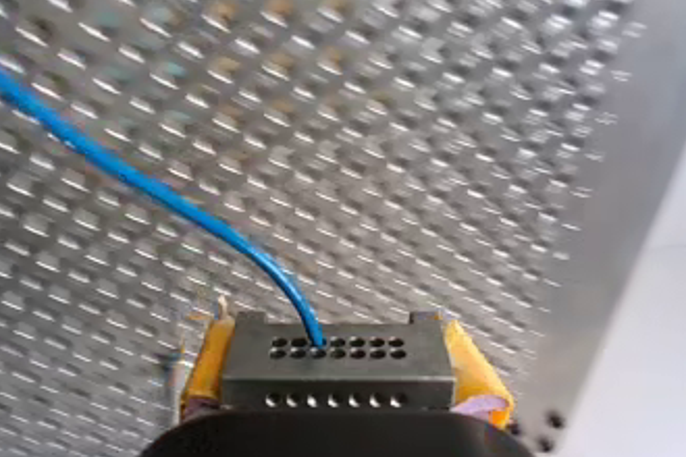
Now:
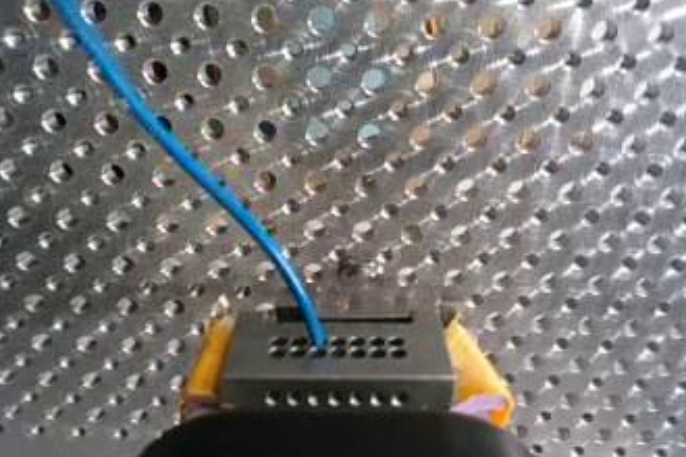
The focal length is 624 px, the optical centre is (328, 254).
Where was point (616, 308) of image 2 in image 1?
hidden
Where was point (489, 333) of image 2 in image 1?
hidden
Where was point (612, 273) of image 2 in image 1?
hidden
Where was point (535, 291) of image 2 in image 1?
hidden
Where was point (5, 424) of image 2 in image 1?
out of view
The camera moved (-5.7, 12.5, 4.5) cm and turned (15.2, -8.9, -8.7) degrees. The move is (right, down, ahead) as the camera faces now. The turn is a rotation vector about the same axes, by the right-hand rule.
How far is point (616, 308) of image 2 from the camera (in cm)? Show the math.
Match in image 1: hidden, so can't triangulate
Estimated depth ≈ 27.2 cm
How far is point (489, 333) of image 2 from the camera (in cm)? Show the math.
Match in image 1: hidden, so can't triangulate
Estimated depth ≈ 27.6 cm
